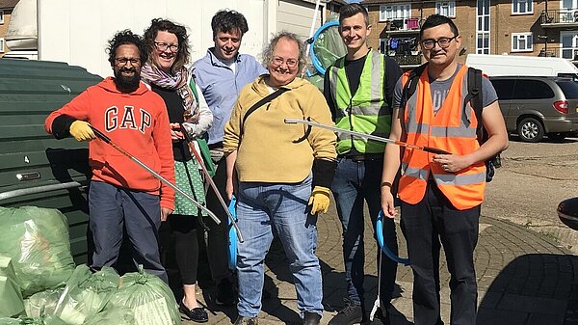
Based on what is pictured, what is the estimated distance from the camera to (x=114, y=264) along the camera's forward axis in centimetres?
395

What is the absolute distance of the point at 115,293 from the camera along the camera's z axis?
3400mm

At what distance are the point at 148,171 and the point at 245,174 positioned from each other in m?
0.59

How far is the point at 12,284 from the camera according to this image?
321cm

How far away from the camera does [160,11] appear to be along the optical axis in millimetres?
7441

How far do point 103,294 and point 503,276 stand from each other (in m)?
3.46

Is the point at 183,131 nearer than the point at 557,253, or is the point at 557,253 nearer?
the point at 183,131

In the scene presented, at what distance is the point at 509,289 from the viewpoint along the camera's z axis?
5.23 meters

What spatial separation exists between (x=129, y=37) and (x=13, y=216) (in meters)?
1.14

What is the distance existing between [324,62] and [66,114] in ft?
10.9

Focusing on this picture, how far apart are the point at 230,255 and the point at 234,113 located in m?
0.87

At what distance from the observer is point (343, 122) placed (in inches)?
166

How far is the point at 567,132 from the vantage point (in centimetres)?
1775

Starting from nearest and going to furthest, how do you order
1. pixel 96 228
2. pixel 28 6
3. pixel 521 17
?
1. pixel 96 228
2. pixel 28 6
3. pixel 521 17

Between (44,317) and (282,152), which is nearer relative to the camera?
(44,317)

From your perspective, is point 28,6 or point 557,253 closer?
point 557,253

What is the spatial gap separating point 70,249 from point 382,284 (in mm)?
1899

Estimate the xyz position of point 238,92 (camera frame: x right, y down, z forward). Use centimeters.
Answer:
(-35, -49, 475)

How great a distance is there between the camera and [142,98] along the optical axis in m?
3.81

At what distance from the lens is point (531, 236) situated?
283 inches

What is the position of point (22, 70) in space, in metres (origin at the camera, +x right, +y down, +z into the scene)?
(-1.82, -0.63, 4.70)

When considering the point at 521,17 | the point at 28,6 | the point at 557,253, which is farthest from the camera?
the point at 521,17

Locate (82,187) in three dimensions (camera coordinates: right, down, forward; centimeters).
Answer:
(-122, 15, 404)
